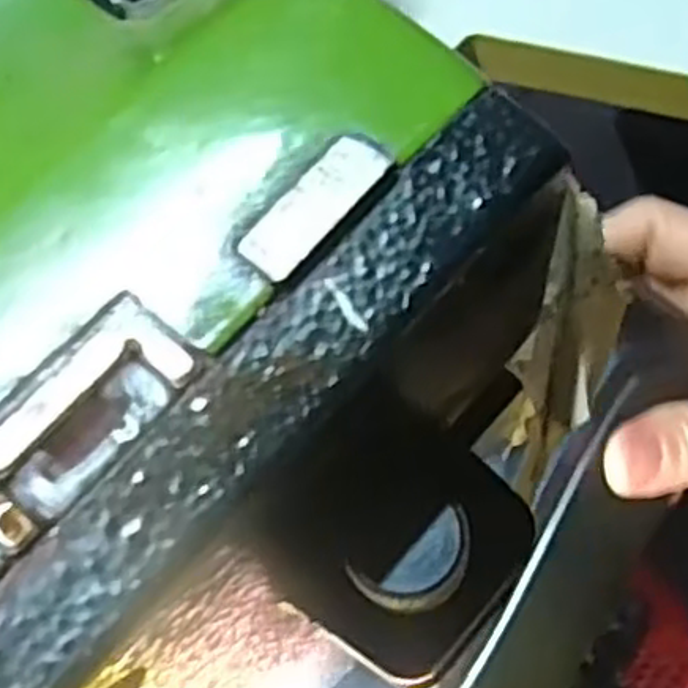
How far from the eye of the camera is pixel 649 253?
0.954 feet

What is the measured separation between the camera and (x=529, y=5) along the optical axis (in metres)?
0.540

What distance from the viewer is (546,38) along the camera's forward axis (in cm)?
53.4

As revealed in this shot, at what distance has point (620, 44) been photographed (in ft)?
1.719

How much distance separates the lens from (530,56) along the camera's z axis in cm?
53.2

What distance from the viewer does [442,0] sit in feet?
1.768

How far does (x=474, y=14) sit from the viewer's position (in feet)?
1.768

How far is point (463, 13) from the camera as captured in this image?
538mm
